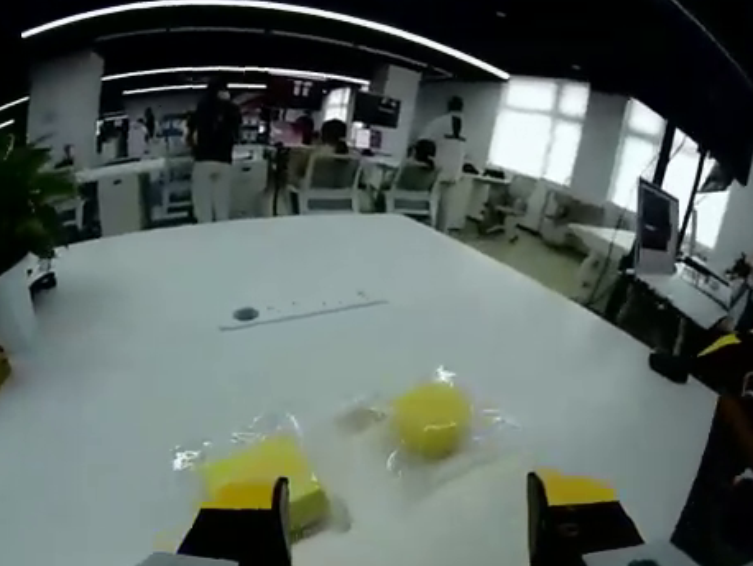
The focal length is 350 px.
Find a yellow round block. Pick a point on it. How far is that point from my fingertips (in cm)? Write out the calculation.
Where the fingertips would meet: pixel (402, 452), depth ≈ 12.4 cm
Yellow round block: pixel (433, 412), depth ≈ 34.1 cm
Ahead = object depth − fingertip depth = 34.1 − 12.4 = 21.7 cm
Right of the fingertips ≈ 2.6 cm
Down from the fingertips ≈ 4.3 cm
Straight-line distance = √(ahead² + right² + down²) = √(21.7² + 2.6² + 4.3²) = 22.3 cm
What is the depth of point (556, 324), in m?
0.66
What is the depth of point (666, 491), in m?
0.30
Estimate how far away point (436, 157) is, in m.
3.04
